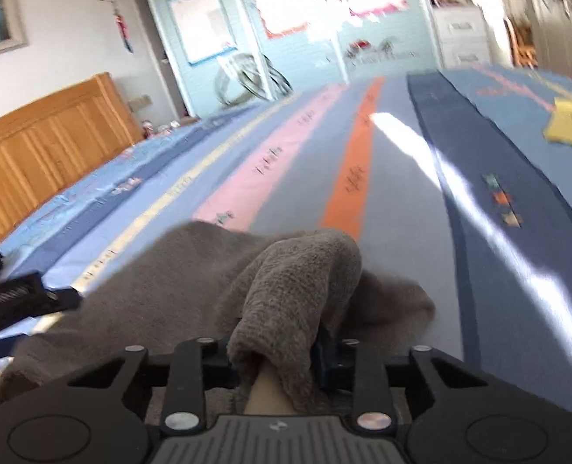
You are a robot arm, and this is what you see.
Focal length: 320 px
So is the bed at <411, 209> further from the camera than 0.27 meters, would you say?
a: No
b: Yes
Answer: b
So is the surface at <158, 227> further from the camera than 1.5 meters, would you say?
a: Yes
b: No
Answer: b
So is the surface at <252, 45> further from the camera than 1 meter, would you say?
a: No
b: Yes
Answer: b
So is the surface at <65, 227> further from the camera than 0.36 meters, would you say?
a: No
b: Yes
Answer: b
So is the surface at <146, 68> further from the camera than 0.9 meters, would you say?
a: Yes
b: No
Answer: a
So is the surface at <58, 104> further from the camera than 0.7 meters, would you say?
a: No
b: Yes
Answer: b
Depth to the surface at <276, 44>, please.
a: 9.44 meters
b: 2.18 meters
c: 4.53 meters
Answer: b
What's the range from the camera to the surface at <516, 24>?
a: 1.93 meters
b: 3.08 meters
c: 4.92 meters
d: 7.86 meters
Answer: b
